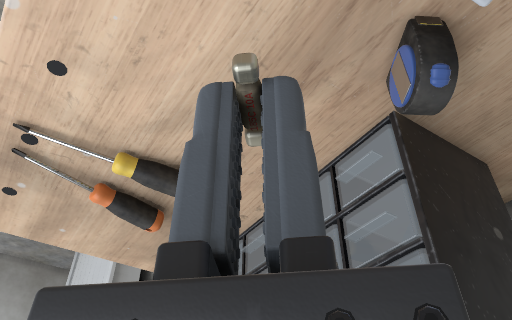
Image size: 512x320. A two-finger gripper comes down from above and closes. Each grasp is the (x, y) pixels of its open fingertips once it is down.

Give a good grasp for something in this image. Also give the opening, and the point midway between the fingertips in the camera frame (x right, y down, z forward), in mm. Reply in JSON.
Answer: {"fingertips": [[84, 192], [101, 177]], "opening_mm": 44, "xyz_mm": [-205, 31, 548]}

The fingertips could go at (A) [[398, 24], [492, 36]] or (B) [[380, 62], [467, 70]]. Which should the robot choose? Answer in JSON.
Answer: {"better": "B", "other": "misses"}

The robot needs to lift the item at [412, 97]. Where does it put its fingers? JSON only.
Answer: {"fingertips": [[376, 70], [462, 81]]}

